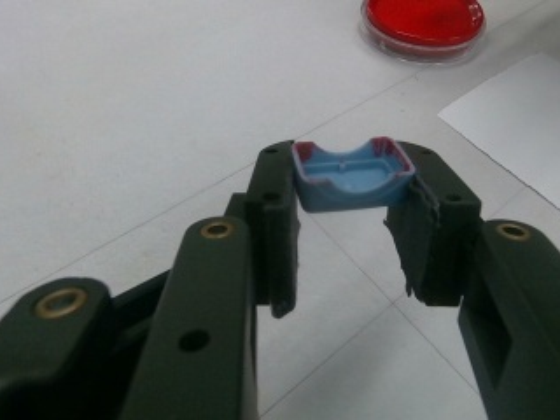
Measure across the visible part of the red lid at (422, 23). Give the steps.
Actual size ≈ 7.0 cm
Edges: (371, 23), (482, 23)
Size in pixels = 482 - 371 = 111 px
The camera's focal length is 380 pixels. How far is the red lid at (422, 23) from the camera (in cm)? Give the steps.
Depth = focal length * actual size / size in pixels = 380 * 7.0 / 111 = 24.0 cm
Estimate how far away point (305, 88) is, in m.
0.215
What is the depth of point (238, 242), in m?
0.072
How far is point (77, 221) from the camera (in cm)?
15.9
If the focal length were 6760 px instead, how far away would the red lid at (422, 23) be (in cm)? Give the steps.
Depth = focal length * actual size / size in pixels = 6760 * 7.0 / 111 = 426.3 cm
